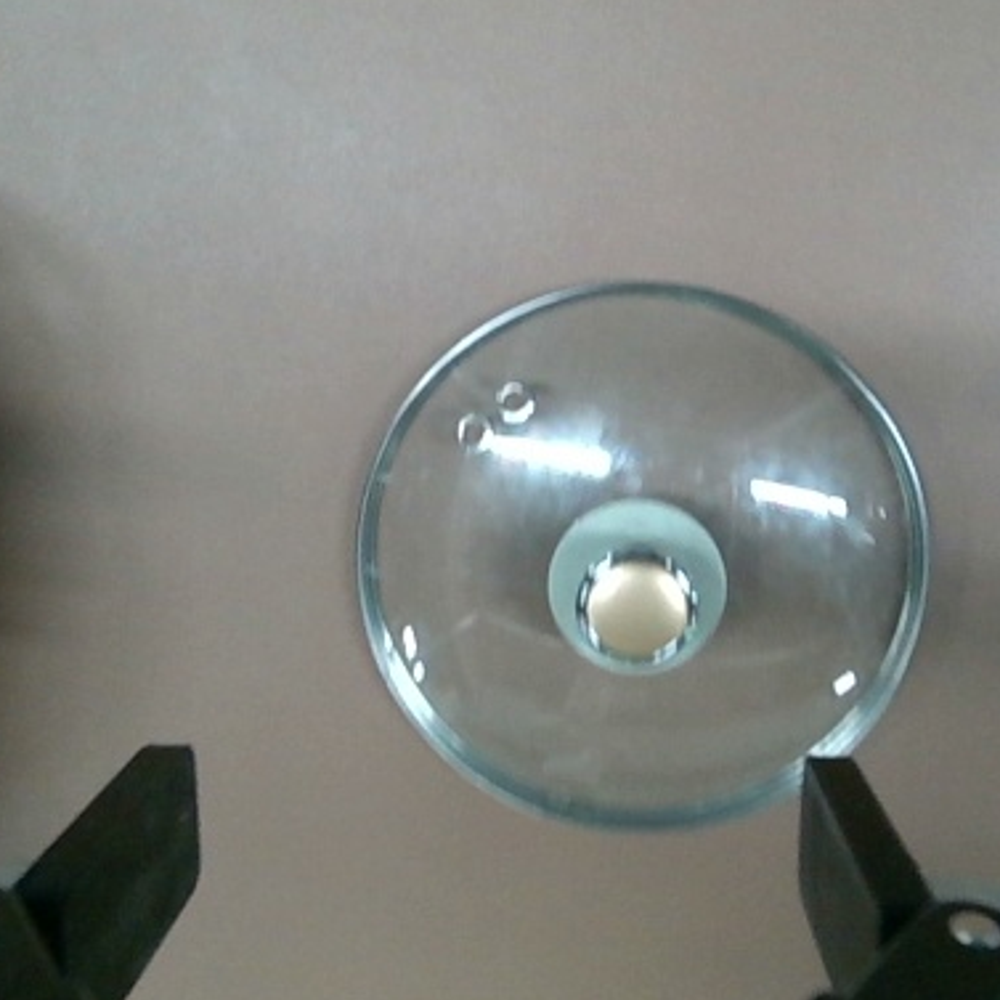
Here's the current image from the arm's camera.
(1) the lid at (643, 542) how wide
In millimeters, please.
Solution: The breadth of the lid at (643, 542) is about 241 mm.
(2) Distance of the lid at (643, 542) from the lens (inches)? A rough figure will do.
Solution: The camera is separated from the lid at (643, 542) by 15 in.
